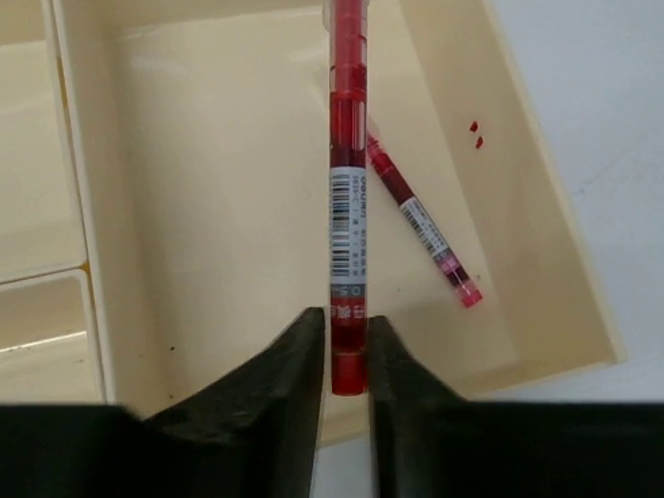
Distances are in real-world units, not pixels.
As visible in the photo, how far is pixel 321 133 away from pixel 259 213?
0.05 m

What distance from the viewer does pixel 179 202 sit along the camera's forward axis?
0.836 feet

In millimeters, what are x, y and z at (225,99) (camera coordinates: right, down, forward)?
(-53, -75, 273)

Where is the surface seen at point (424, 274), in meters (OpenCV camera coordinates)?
(0.045, 0.012, 0.253)

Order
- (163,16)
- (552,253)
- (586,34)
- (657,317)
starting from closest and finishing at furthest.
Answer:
1. (552,253)
2. (657,317)
3. (163,16)
4. (586,34)

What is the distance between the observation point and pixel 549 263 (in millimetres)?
204

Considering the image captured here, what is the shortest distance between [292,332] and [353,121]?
58 millimetres

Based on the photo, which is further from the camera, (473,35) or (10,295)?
(473,35)

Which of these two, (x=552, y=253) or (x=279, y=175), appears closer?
(x=552, y=253)

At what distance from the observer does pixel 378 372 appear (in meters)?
0.10

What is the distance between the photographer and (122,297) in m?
0.20

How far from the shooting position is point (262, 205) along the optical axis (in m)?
0.26

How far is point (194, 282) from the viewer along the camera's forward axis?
244mm

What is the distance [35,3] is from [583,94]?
0.921 feet

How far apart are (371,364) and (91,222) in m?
0.12

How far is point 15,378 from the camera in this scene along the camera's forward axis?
8.96 inches

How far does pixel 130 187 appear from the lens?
0.25 m

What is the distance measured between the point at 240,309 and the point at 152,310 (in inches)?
1.47

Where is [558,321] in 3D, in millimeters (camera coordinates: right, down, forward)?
(90, 29, 205)

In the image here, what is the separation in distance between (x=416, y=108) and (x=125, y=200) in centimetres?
15.1

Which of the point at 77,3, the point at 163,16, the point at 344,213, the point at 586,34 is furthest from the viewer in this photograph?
the point at 586,34

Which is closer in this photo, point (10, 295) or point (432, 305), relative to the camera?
point (10, 295)

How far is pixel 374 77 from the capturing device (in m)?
0.28
